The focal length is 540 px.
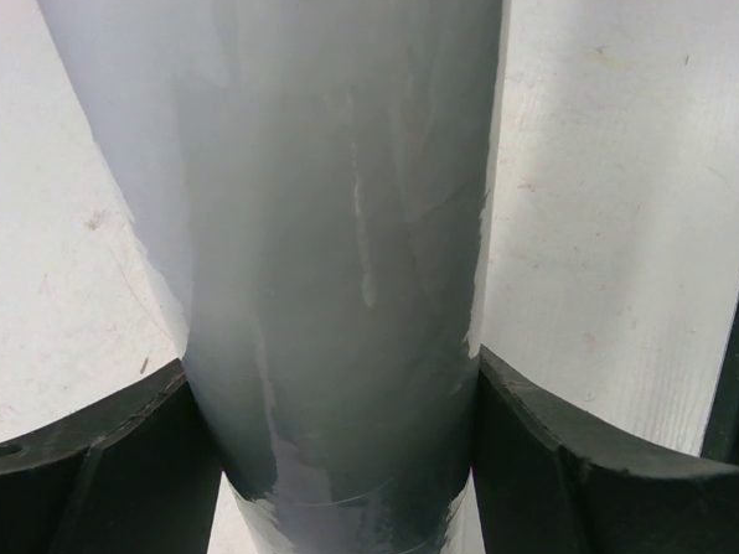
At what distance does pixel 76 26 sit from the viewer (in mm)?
68

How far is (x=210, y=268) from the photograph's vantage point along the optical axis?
0.08 meters

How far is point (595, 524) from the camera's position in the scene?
0.06 metres

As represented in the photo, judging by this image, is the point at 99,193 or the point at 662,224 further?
the point at 99,193

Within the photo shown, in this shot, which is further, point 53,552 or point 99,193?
point 99,193

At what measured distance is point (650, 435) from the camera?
0.954ft

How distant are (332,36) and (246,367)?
55 mm

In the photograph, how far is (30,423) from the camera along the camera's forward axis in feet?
1.31

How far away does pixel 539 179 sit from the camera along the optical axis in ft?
1.11

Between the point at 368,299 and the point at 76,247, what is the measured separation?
0.42m

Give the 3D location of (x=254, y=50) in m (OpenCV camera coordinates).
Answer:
(-0.014, -0.028, 0.066)

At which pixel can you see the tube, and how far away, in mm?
(339, 232), 79 mm

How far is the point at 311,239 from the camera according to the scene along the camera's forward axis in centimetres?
7.9

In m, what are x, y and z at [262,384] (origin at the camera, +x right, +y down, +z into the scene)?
(-0.019, 0.019, 0.093)

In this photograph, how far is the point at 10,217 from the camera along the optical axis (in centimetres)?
45.4

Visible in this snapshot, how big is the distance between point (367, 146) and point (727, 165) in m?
0.32

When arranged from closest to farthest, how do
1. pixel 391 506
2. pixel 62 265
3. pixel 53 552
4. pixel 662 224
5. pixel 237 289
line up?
pixel 53 552 → pixel 237 289 → pixel 391 506 → pixel 662 224 → pixel 62 265
